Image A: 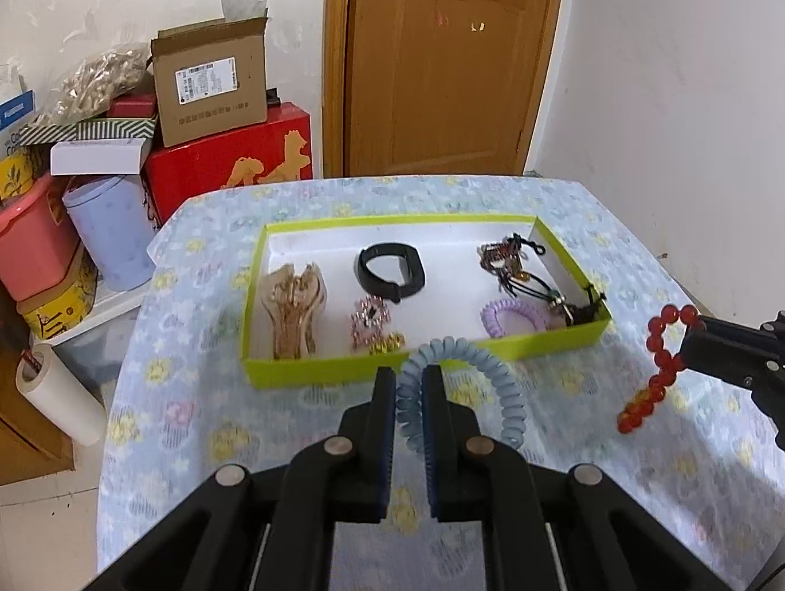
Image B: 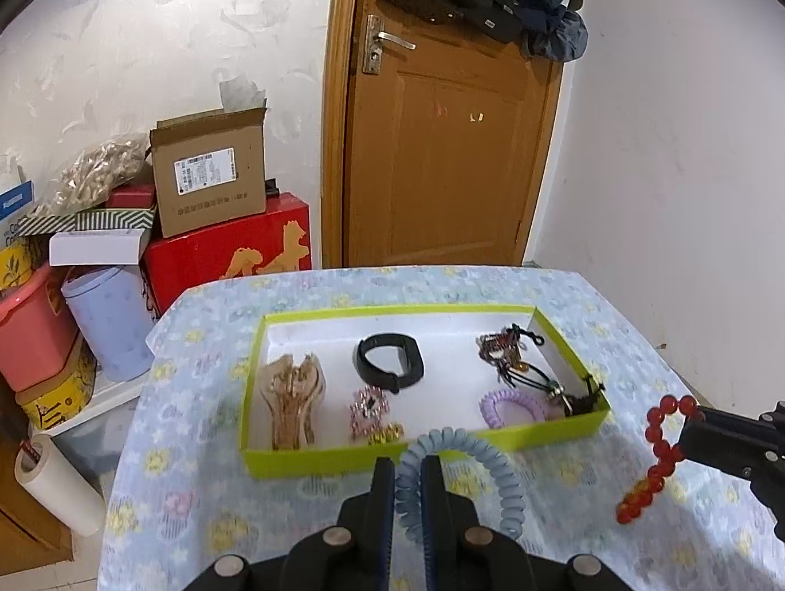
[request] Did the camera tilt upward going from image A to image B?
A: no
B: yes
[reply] B
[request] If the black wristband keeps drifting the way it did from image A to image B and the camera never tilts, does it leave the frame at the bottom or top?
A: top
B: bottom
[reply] B
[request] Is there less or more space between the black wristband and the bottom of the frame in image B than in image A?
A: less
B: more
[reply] A
